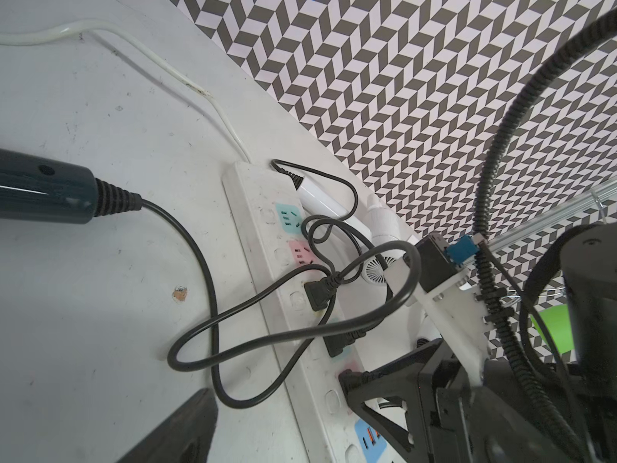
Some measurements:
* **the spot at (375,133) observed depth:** 54.5 centimetres.
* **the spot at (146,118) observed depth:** 26.9 centimetres.
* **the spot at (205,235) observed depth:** 24.7 centimetres.
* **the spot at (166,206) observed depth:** 23.5 centimetres.
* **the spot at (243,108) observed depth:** 40.4 centimetres.
